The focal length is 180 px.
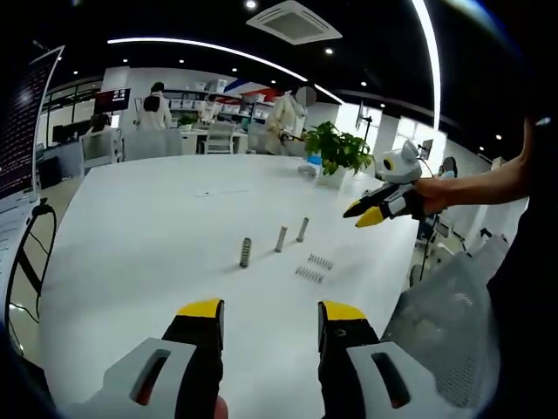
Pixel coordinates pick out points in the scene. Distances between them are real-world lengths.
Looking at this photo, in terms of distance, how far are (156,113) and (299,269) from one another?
2459mm

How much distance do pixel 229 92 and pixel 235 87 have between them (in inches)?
10.45

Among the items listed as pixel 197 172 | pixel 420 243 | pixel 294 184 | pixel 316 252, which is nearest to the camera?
pixel 316 252

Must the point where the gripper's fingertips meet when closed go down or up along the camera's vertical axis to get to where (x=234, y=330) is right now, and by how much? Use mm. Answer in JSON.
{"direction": "down", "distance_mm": 91}

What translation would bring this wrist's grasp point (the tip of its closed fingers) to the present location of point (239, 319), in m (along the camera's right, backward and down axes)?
(-0.052, -0.109, 0.084)

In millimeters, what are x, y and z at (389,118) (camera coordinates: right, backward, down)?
(3555, -4280, -3052)

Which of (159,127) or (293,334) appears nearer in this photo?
(293,334)

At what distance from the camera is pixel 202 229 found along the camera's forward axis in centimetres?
39.2

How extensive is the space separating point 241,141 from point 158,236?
3139 mm

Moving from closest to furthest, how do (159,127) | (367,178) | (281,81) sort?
1. (367,178)
2. (159,127)
3. (281,81)

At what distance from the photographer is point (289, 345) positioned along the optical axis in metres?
0.202

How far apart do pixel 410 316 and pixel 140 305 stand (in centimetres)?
45.6

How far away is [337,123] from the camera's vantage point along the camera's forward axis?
534.4 centimetres

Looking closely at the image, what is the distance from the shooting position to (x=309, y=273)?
336 millimetres

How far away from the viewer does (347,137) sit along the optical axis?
2.623ft

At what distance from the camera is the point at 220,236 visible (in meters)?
0.386

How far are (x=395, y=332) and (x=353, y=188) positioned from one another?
0.948 meters

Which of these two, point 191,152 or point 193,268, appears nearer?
point 193,268

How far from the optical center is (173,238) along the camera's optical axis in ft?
1.116

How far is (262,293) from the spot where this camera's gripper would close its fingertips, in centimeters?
17.3

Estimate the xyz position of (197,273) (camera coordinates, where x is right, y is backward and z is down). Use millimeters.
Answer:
(-128, -279, 94)

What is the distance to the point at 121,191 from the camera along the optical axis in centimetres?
45.6

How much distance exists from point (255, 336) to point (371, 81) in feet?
18.153

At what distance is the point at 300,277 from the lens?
1.065 ft

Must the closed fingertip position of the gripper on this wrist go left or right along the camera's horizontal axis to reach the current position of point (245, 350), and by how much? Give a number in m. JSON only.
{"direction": "left", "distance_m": 0.039}

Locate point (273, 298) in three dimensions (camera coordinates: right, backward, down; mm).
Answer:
(-1, -270, 128)

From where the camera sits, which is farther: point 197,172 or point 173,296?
point 197,172
